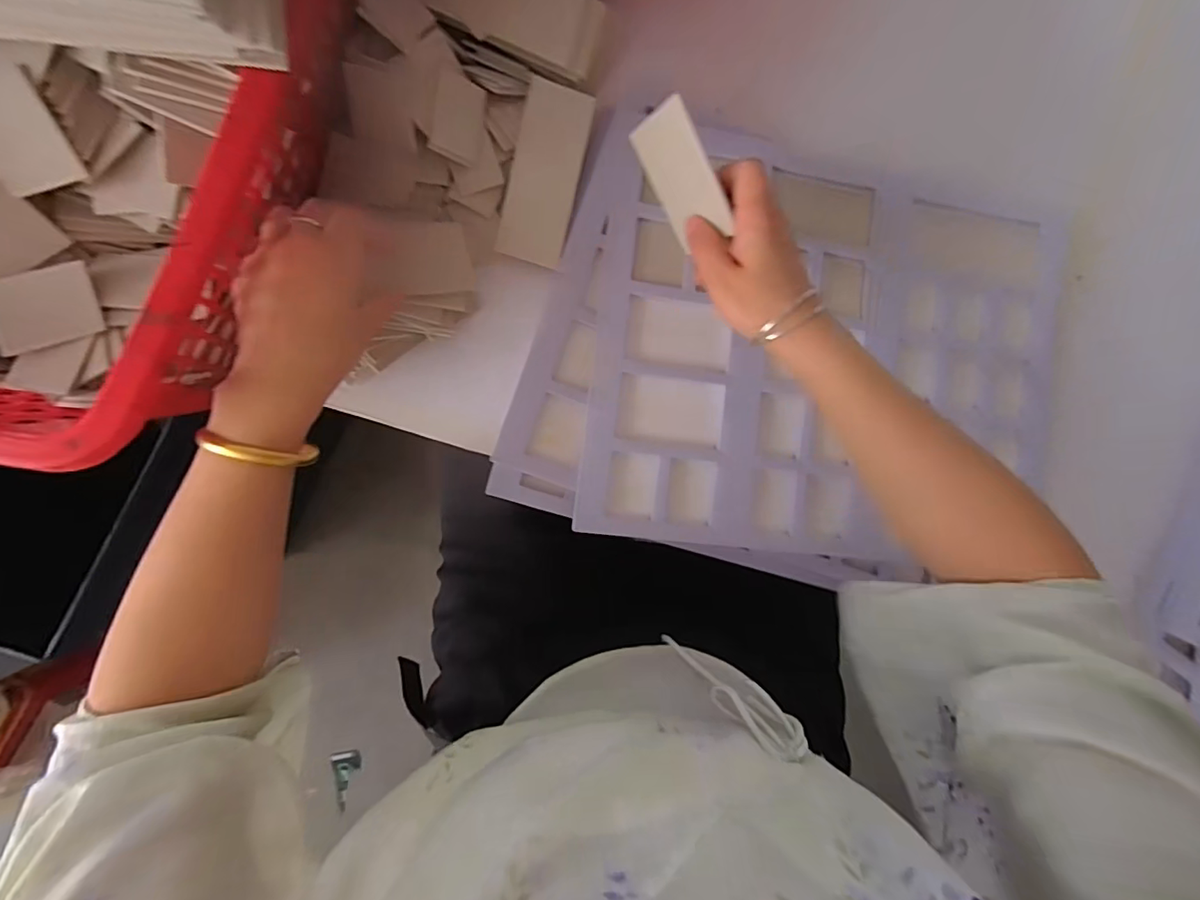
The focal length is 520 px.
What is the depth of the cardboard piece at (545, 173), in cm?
42.8
